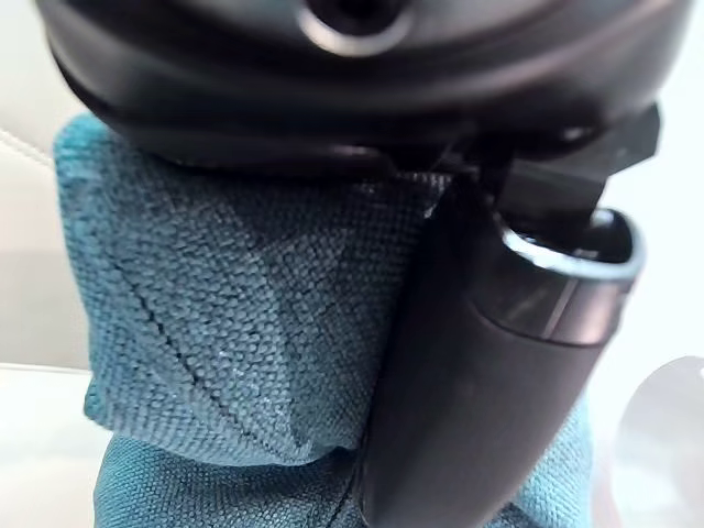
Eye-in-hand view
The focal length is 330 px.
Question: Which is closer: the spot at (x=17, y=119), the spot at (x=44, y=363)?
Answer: the spot at (x=17, y=119)

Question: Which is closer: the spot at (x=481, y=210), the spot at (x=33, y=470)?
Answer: the spot at (x=481, y=210)

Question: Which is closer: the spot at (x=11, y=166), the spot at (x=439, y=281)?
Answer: the spot at (x=439, y=281)

